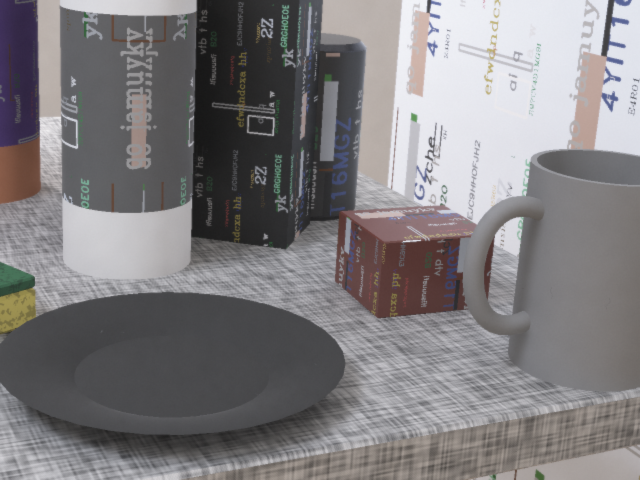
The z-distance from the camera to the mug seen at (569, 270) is 52.0 centimetres.
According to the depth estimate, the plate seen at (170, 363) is 52.5 centimetres from the camera.
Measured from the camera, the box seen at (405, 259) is 60.0 centimetres away.
